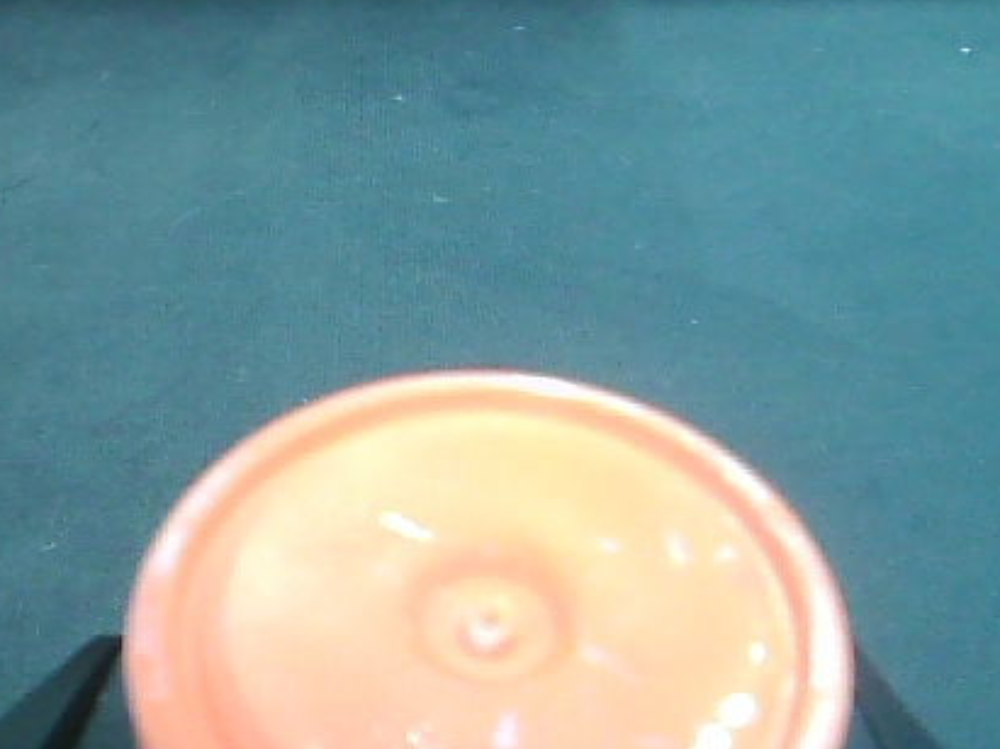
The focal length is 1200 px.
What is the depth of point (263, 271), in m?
0.646
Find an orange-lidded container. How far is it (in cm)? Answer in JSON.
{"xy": [487, 652], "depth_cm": 8.2}
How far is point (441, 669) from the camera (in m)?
0.081
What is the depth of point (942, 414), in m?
0.577
